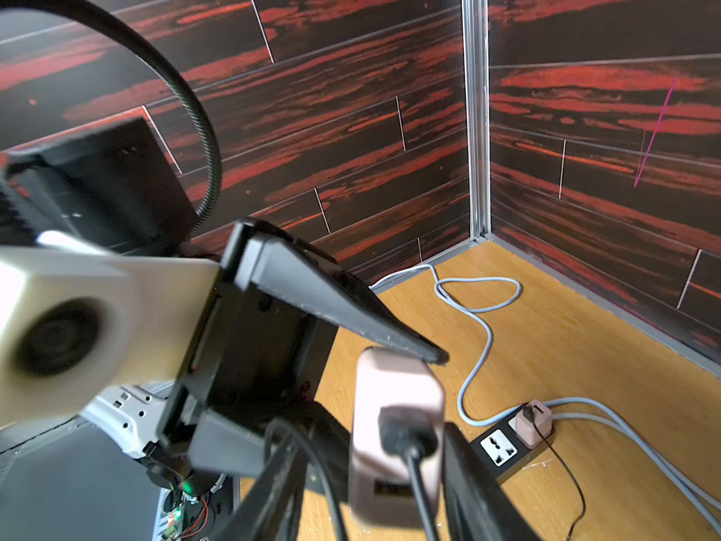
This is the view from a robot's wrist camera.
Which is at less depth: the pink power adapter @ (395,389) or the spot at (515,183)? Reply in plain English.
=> I'd say the pink power adapter @ (395,389).
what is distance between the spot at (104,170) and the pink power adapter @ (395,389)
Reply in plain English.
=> Looks like 15.2 cm.
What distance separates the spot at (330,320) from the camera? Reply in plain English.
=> About 11.6 cm from the camera.
